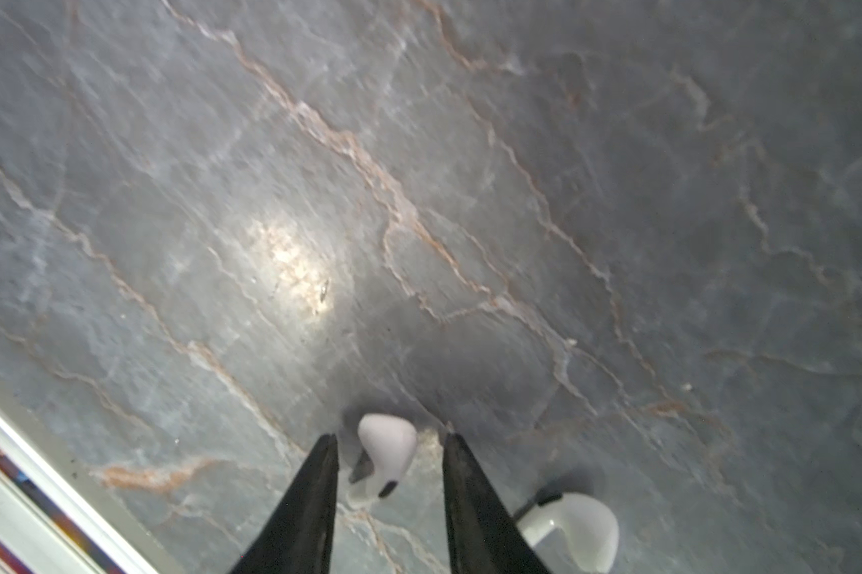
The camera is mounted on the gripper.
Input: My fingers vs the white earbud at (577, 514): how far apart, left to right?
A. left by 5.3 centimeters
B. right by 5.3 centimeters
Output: B
